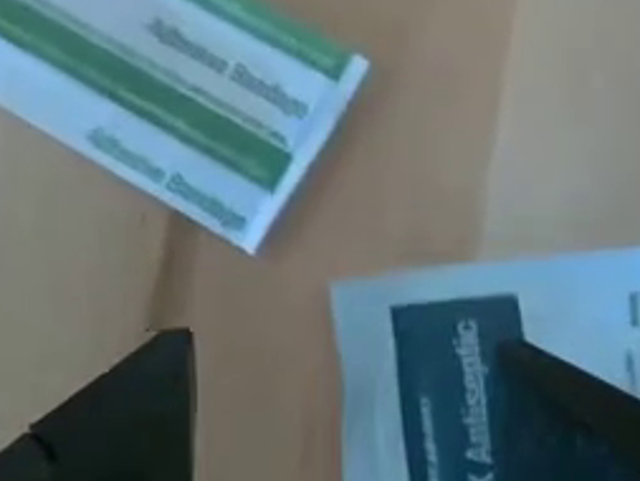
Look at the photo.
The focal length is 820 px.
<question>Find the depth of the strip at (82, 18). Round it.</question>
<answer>13 centimeters</answer>
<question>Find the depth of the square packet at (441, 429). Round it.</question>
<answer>13 centimeters</answer>
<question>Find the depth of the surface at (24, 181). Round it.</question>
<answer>13 centimeters</answer>
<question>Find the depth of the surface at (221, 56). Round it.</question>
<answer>13 centimeters</answer>
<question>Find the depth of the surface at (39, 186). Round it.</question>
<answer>13 centimeters</answer>
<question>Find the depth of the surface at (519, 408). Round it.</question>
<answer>10 centimeters</answer>
